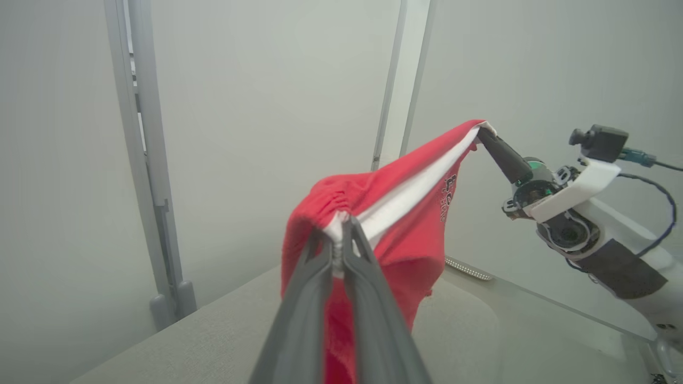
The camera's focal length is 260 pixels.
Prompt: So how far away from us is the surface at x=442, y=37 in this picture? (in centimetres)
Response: 83.3 cm

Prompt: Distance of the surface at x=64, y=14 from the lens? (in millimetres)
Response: 290 mm

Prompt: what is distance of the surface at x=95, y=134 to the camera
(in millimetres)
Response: 362 mm

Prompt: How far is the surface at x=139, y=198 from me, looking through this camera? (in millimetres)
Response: 436 mm

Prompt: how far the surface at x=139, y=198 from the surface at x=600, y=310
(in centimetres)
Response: 127.1 cm

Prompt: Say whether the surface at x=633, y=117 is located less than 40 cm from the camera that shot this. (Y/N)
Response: N

